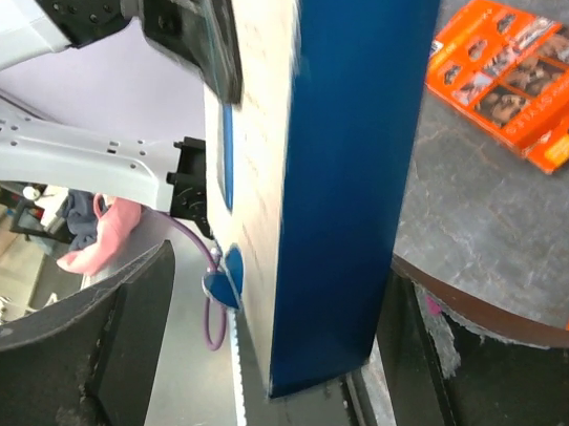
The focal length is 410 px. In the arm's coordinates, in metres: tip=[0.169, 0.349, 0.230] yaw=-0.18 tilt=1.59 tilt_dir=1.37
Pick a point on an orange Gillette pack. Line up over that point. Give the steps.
Orange Gillette pack: at (529, 76)
Going straight down, the gripper lands at: (268, 254)
Error right in the picture ≈ 0.120 m
Error up in the picture ≈ 0.209 m
Picture right, in the arm's axes = (cos(yaw), sin(yaw)) = (cos(-0.18), sin(-0.18)) = (0.984, -0.179)
Picture up, in the arm's axes = (-sin(yaw), cos(yaw)) = (0.179, 0.984)
Move = error right · picture right + error up · picture up = 0.120 · (0.984, -0.179) + 0.209 · (0.179, 0.984) = (0.155, 0.184) m
New position = tip + move = (0.169, 0.349) + (0.155, 0.184) = (0.324, 0.533) m
Distance to move = √(0.155² + 0.184²) = 0.241 m
Lined up to begin with (within 0.02 m)? 0.241 ≥ 0.02, so no
